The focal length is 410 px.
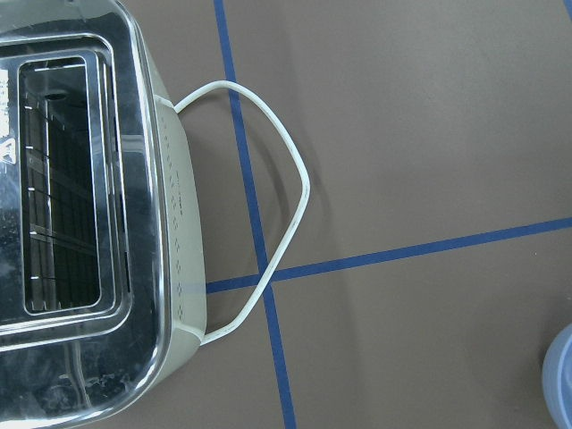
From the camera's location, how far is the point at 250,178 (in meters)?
0.417

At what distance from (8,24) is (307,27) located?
302mm

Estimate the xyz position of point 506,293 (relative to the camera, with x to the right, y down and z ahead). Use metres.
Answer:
(0.215, 0.076, 0.405)

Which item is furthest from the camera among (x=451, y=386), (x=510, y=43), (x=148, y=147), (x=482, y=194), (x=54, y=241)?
(x=510, y=43)

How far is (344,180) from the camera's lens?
42.1 centimetres

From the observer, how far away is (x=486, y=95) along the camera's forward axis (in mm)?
448

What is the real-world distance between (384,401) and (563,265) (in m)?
0.225

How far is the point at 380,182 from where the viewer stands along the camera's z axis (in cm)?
42.2

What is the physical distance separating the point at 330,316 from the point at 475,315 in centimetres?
14.0

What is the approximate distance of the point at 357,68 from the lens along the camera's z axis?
44.8 centimetres

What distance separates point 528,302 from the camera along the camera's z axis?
0.404m

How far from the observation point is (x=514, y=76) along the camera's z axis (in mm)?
454

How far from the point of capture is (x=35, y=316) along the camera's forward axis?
0.677 ft

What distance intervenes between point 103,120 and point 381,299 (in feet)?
0.946

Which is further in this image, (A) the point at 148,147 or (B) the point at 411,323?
(B) the point at 411,323

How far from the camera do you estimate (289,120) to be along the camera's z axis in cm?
43.1

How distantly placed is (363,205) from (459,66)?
0.635 feet

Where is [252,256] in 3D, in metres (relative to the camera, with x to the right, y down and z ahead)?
(-0.032, 0.039, 0.401)

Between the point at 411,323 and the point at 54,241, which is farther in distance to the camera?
the point at 411,323

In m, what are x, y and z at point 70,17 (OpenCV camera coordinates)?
(-0.125, -0.115, 0.239)

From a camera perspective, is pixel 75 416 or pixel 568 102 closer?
pixel 75 416

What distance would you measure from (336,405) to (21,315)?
27.5cm

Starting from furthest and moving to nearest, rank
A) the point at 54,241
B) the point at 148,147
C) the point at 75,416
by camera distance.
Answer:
the point at 54,241 → the point at 148,147 → the point at 75,416
